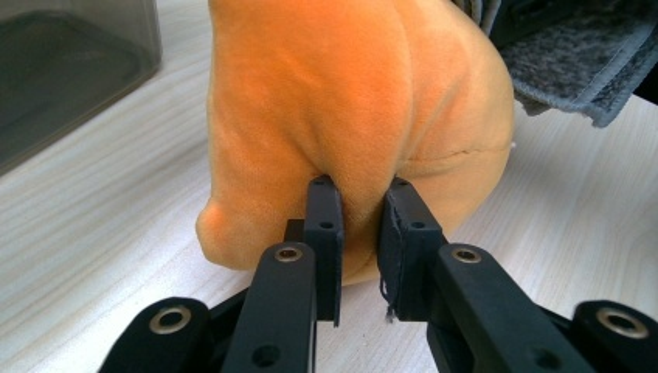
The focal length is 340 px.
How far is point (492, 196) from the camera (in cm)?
21.0
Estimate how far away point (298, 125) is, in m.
0.09
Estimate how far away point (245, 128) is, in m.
0.09
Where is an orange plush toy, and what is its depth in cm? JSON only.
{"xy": [359, 97], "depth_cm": 8.3}
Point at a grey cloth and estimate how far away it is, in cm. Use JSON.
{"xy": [581, 64], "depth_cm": 13.8}
